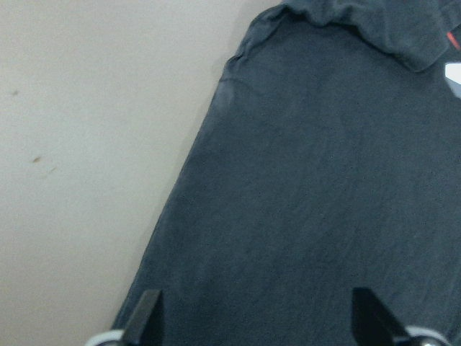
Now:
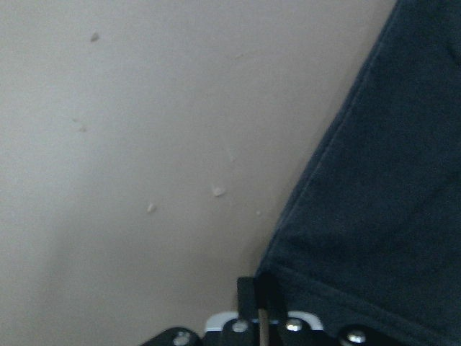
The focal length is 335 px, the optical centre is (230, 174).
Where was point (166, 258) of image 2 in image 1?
out of view
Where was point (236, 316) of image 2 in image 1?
on the gripper
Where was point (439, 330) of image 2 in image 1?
out of view
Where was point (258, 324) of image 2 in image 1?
on the gripper
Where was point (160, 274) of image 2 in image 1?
out of view
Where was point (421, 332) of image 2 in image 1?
out of view
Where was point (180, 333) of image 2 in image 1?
on the gripper
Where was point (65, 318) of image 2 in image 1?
out of view
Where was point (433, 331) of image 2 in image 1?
out of view
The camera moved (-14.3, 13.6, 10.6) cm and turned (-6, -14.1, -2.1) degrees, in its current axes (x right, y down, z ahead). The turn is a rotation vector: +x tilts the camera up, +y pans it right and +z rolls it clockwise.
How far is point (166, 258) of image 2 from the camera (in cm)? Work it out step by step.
Same point in image 1: out of view, so can't triangulate
Depth ≈ 15.3 cm
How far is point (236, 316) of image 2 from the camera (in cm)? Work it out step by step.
Same point in image 1: it moves with the camera, so can't triangulate
Depth ≈ 11.3 cm
